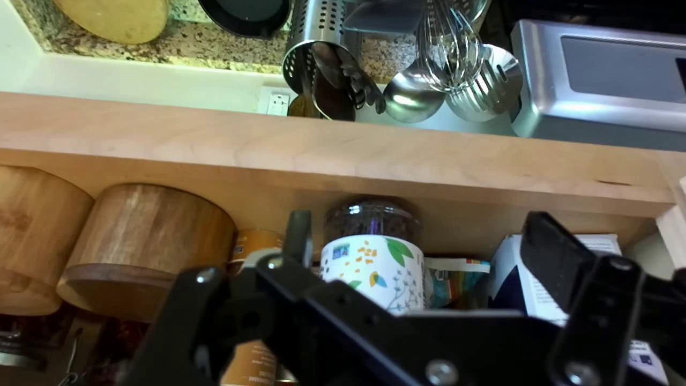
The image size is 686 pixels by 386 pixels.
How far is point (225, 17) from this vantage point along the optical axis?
0.708m

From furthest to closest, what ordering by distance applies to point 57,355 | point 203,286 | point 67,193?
point 57,355 → point 67,193 → point 203,286

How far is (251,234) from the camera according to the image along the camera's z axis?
11.62 inches

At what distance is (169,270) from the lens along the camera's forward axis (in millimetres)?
232

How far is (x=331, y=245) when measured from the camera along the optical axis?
23.9 centimetres

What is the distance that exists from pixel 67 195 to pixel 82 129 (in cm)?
5.1

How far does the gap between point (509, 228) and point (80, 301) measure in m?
0.290

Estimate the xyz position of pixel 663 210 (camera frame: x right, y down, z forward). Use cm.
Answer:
(19.4, 1.0, 24.0)

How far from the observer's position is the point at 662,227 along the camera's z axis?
244mm

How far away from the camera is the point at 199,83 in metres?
0.685

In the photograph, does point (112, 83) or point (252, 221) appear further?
point (112, 83)

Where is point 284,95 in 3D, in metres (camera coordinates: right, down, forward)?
(-0.104, -0.167, 0.666)

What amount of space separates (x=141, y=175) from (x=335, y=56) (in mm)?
362

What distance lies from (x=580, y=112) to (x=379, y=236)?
417 mm

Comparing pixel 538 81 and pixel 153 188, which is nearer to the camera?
pixel 153 188

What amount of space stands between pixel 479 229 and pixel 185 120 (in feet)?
0.682

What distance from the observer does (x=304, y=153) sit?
0.762 ft

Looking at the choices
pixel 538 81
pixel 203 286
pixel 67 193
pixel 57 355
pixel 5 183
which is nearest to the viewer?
pixel 203 286

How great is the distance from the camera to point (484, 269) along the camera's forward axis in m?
0.300

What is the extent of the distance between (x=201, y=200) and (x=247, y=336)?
0.161 metres

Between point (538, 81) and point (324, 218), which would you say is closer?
point (324, 218)

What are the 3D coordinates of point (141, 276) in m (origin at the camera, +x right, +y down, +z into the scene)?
(-0.117, 0.048, 0.226)

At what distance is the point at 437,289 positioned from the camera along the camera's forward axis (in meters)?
0.322
